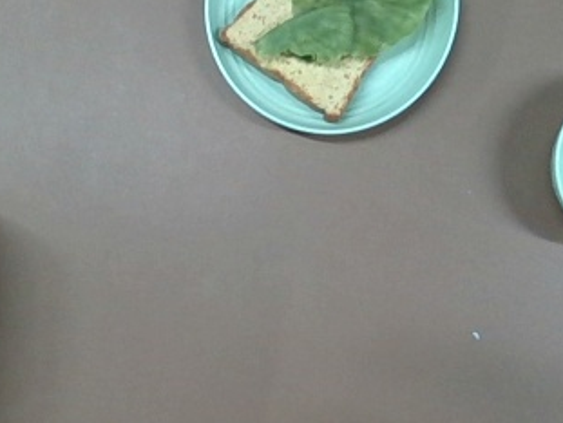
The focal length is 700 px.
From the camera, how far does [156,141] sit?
0.60 m

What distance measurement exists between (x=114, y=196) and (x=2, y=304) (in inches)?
5.41

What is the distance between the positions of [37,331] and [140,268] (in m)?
0.11

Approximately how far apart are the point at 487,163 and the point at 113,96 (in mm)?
316

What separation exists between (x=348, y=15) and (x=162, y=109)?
169mm

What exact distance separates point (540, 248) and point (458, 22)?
0.20 m

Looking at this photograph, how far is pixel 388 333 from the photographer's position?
58.5 cm

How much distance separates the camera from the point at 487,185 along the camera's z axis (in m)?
0.59

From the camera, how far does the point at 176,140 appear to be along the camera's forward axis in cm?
59.7

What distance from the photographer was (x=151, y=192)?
23.46 inches

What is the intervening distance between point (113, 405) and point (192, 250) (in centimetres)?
15.3

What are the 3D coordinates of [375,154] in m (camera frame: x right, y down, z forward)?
(0.077, -0.046, 0.591)

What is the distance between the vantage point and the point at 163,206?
1.953ft

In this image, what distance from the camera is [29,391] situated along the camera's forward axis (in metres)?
0.59

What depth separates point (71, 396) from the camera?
59.2 cm

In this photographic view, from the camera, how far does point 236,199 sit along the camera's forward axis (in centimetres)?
59.3

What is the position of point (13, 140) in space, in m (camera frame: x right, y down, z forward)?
(-0.229, -0.060, 0.601)

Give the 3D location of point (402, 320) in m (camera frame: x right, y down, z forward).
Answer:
(0.101, 0.092, 0.585)
